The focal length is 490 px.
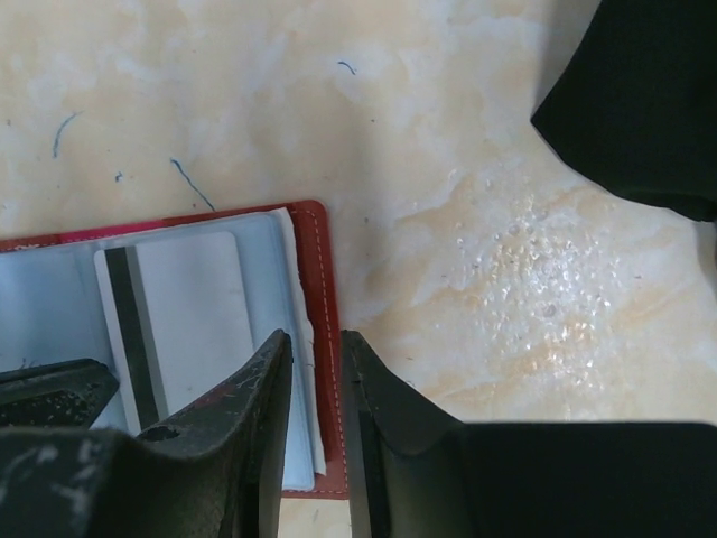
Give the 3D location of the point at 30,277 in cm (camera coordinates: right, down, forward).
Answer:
(-12.3, 0.3, 17.3)

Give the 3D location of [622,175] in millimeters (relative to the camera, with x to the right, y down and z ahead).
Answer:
(75, -27, 142)

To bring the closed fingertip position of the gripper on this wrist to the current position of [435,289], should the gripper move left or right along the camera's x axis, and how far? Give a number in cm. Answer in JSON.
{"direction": "right", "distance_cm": 3.8}

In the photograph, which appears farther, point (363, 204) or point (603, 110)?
point (363, 204)

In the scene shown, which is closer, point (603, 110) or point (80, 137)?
point (603, 110)

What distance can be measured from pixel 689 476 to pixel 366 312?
0.135 metres

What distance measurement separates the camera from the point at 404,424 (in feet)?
0.257

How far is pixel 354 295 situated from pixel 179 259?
2.45 inches

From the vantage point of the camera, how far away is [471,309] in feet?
0.532

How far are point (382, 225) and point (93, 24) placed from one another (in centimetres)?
12.6

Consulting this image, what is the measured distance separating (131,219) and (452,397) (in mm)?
131

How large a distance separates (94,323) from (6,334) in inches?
1.51

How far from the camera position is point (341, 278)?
16.6 centimetres

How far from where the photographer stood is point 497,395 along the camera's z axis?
6.47 inches

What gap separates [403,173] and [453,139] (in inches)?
0.73

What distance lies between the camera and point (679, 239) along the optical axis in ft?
0.498

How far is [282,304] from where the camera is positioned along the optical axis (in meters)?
0.162

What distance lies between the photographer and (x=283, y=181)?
16.5 centimetres

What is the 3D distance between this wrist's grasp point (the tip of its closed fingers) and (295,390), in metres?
0.027

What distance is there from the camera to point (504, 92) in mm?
153

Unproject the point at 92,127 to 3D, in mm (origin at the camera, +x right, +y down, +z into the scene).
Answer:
(-97, -52, 171)

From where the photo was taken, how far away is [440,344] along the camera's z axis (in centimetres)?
16.5

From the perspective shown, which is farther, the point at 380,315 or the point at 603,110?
the point at 380,315

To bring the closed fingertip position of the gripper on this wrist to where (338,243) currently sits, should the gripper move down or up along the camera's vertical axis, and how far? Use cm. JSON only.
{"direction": "up", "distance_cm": 3.0}

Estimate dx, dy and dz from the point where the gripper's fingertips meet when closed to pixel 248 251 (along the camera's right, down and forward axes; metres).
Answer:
(-0.024, -0.027, 0.012)
